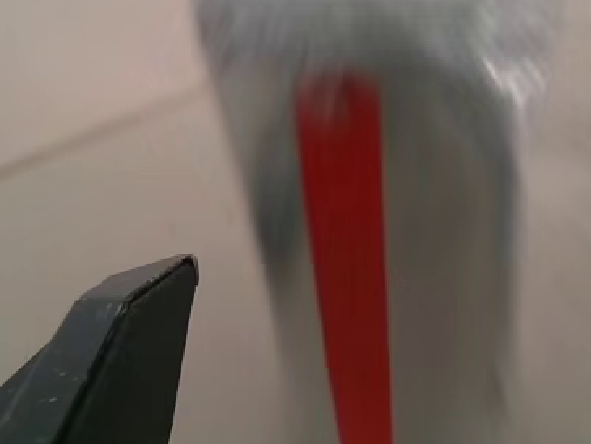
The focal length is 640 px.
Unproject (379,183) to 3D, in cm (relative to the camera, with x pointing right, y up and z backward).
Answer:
(1.0, 0.5, -7.8)

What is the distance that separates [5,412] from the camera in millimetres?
64

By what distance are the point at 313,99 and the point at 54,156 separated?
204 mm

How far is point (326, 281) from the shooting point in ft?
0.284

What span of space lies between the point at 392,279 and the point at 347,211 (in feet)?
0.070

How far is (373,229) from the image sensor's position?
0.081 metres

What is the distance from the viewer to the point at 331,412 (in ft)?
0.380

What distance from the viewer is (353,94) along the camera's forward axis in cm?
7.3

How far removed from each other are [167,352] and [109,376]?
1.9 centimetres

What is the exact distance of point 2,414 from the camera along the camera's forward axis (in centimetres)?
6.4

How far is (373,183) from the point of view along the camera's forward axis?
78mm

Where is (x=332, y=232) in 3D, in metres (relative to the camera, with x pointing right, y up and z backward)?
(0.005, -0.001, -0.081)

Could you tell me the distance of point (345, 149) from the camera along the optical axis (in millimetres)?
76

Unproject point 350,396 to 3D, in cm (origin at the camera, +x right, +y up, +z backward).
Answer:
(0.9, -2.9, -10.3)

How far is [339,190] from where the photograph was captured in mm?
78
